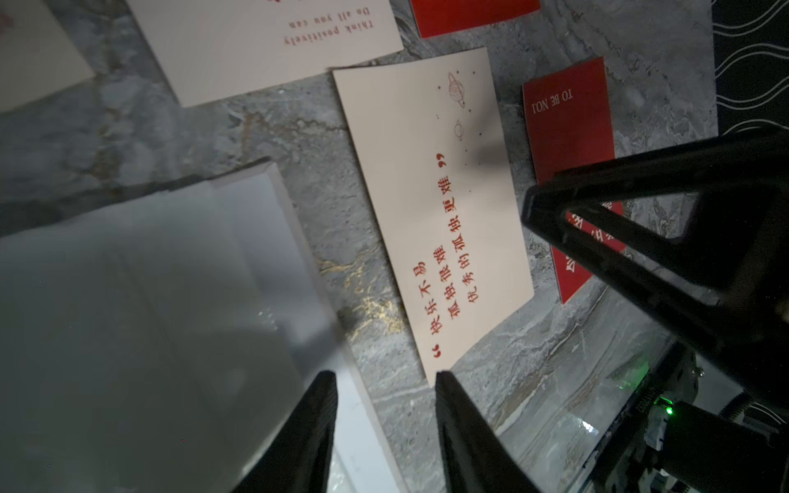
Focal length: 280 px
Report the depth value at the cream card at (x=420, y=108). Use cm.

Depth: 13.3 centimeters.

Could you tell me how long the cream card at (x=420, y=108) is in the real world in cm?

Probably 14.1 centimeters.

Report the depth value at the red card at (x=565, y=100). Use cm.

Estimated at 18.7 centimeters.

